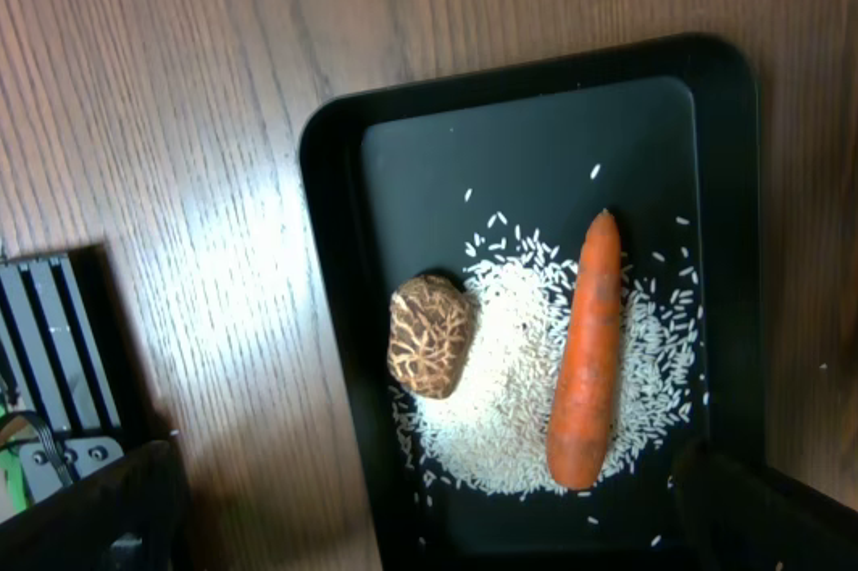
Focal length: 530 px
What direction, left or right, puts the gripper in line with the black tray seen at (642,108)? right
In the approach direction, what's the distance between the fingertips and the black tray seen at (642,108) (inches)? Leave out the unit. 7.0
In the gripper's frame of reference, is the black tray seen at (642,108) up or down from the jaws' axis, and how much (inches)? 1.5 up
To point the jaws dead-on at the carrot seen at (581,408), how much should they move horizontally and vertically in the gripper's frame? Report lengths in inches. 2.9 to the right / 3.6 down
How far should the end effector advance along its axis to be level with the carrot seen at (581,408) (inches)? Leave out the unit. 5.0
